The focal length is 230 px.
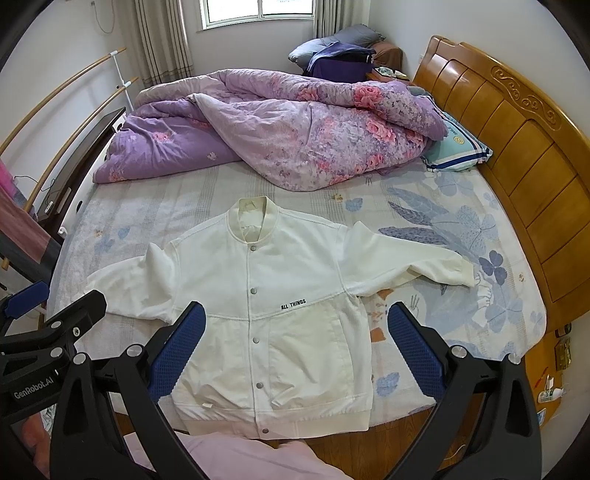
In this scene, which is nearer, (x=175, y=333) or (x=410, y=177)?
(x=175, y=333)

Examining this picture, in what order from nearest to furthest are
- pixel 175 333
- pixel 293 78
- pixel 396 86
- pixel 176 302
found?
pixel 175 333
pixel 176 302
pixel 396 86
pixel 293 78

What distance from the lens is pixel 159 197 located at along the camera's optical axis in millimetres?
720

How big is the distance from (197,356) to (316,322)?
298 mm

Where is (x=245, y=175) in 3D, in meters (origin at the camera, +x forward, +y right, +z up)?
(0.774, -0.173, 0.228)

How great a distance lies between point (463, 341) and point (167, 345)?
2.276ft

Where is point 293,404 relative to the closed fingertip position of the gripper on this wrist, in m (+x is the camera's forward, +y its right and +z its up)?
(0.258, -0.002, -0.310)

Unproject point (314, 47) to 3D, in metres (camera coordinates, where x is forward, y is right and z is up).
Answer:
(1.646, 0.201, 1.908)

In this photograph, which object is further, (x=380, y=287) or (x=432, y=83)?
(x=432, y=83)

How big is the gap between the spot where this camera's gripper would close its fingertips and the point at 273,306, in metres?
0.418

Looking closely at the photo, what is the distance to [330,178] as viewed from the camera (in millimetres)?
710

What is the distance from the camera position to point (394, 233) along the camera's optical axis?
64.8cm

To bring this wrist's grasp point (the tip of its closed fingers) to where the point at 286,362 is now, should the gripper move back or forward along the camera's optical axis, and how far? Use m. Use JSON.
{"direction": "forward", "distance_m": 0.323}

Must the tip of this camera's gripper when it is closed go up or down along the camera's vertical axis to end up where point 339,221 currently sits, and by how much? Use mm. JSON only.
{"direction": "up", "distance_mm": 90}

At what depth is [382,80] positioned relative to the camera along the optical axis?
4.571 ft

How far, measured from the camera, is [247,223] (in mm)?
644

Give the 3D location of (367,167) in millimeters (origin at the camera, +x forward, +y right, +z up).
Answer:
(706, 244, 241)

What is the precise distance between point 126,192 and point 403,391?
1151 mm

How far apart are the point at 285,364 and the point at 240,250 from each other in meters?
0.319

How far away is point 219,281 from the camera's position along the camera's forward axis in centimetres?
55.7

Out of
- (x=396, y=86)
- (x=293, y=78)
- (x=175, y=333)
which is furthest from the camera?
(x=293, y=78)

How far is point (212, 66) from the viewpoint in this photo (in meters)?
2.071

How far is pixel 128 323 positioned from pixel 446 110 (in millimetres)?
1757

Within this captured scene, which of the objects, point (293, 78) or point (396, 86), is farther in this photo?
point (293, 78)

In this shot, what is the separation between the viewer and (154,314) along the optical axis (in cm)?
48.6

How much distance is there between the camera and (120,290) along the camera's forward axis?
1.708 feet

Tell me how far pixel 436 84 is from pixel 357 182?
1.040 m
